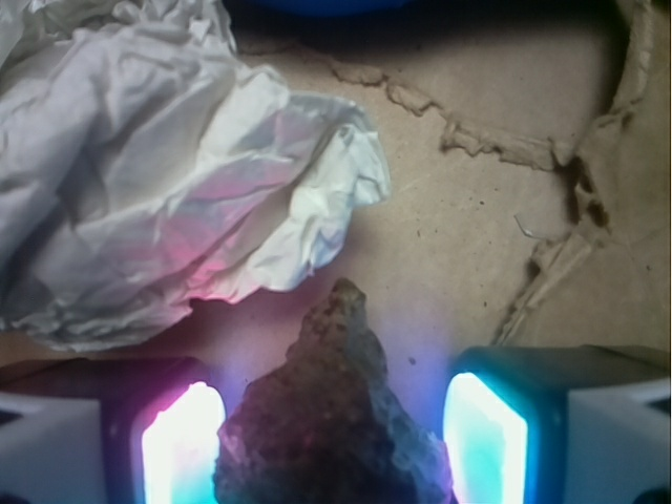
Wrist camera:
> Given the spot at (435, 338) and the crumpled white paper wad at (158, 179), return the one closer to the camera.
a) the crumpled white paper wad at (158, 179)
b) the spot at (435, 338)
a) the crumpled white paper wad at (158, 179)
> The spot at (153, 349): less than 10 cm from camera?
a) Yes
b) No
a) Yes
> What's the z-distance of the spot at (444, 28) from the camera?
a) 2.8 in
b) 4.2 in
a) 2.8 in
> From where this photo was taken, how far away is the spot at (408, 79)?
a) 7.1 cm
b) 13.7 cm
a) 7.1 cm
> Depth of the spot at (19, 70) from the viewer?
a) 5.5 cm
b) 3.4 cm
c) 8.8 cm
b) 3.4 cm
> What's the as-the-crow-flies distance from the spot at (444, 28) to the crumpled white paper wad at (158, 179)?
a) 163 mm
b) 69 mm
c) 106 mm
b) 69 mm
